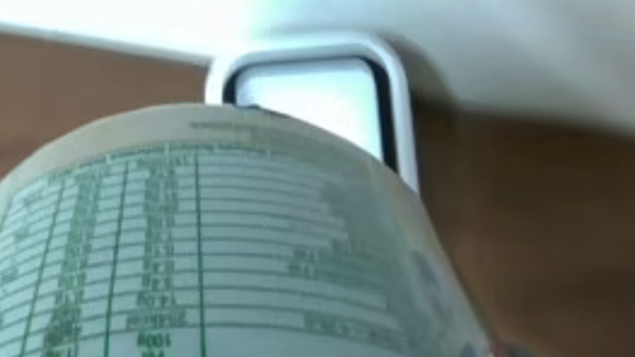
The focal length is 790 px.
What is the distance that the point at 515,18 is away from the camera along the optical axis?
14.69 inches

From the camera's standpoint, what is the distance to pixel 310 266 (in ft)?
0.240

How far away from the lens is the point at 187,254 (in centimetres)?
7.1

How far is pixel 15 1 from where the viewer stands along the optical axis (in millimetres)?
447

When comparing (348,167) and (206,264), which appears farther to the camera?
(348,167)

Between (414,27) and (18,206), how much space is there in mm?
330

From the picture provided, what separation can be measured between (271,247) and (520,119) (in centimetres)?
38.0

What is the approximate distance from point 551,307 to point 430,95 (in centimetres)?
12.6

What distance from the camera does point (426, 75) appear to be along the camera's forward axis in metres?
0.429

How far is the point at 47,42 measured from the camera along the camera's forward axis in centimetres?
46.3

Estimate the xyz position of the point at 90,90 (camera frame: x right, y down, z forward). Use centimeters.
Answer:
(-13.4, -5.2, 44.6)

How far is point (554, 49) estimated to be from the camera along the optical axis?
1.278ft

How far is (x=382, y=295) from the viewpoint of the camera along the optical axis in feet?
0.243

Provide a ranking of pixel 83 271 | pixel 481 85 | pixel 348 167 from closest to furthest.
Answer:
pixel 83 271, pixel 348 167, pixel 481 85

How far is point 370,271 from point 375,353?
0.036 feet

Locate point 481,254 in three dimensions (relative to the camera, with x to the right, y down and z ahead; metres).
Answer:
(0.077, 0.037, 0.402)

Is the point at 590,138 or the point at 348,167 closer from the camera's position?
the point at 348,167

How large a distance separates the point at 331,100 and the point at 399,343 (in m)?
0.320

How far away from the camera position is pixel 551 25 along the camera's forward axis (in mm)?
374

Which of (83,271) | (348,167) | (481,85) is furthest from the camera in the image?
(481,85)

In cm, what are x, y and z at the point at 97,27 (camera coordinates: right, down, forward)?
(-13.3, -9.1, 45.6)
